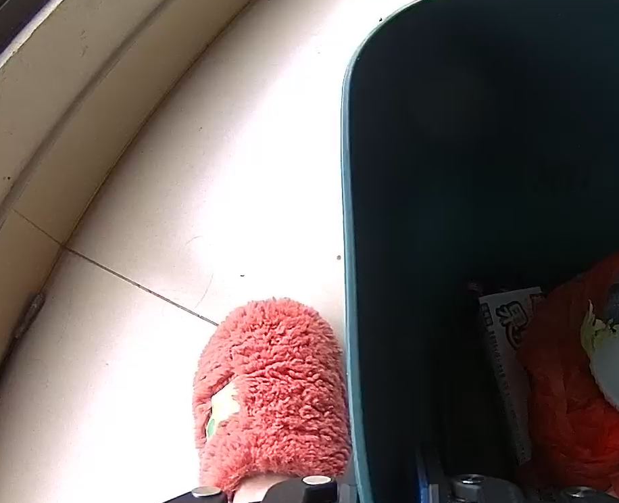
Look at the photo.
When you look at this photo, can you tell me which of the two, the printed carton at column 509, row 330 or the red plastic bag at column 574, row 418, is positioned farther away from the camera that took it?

printed carton

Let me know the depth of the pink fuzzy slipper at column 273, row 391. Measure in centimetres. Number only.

31.1

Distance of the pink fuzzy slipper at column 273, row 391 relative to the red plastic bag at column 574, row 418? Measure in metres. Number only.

0.192

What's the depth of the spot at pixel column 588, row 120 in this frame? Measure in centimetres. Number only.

21.4

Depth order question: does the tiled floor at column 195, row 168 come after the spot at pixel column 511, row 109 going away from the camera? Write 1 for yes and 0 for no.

1

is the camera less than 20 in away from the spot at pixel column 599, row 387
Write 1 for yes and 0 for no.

1

